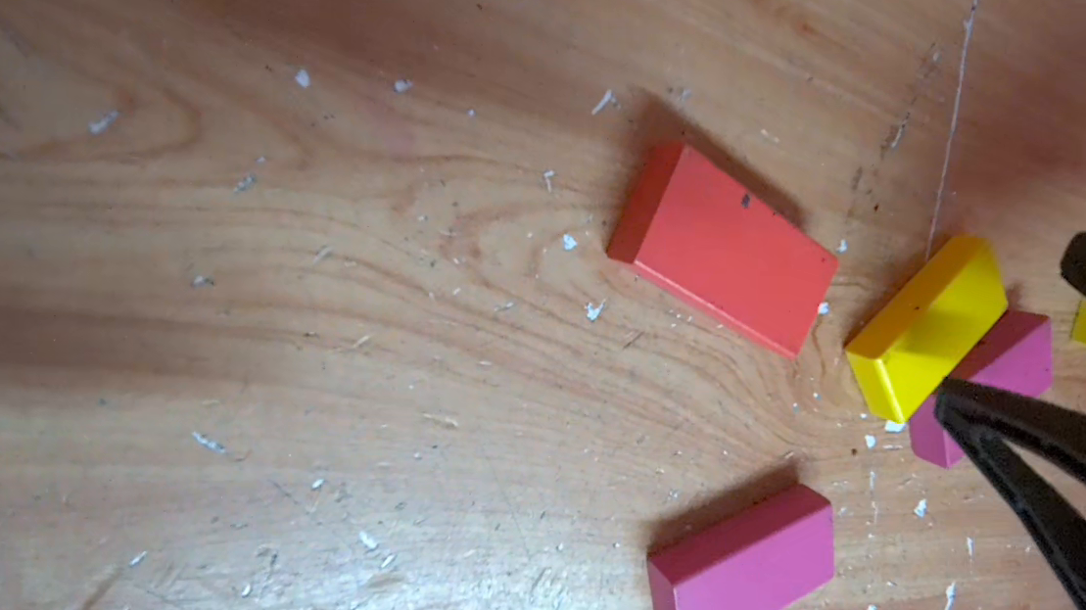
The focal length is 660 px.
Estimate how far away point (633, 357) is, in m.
0.17
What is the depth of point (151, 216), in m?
0.12
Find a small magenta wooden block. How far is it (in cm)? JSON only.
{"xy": [1009, 364], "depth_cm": 23.1}
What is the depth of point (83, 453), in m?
0.12
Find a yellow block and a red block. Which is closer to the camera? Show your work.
Yellow block: pixel (944, 310), depth ~ 20.8 cm
Red block: pixel (695, 237), depth ~ 15.7 cm
Compare the depths: 15.7 < 20.8
Closer: red block
